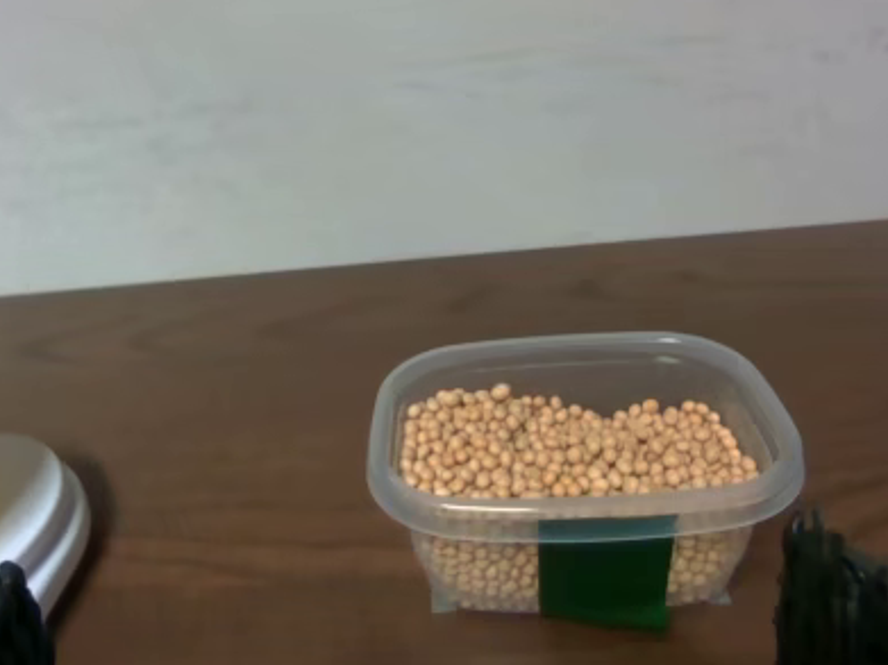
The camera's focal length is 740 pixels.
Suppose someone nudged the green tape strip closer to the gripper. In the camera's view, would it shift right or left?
left
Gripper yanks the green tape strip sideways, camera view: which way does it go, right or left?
left
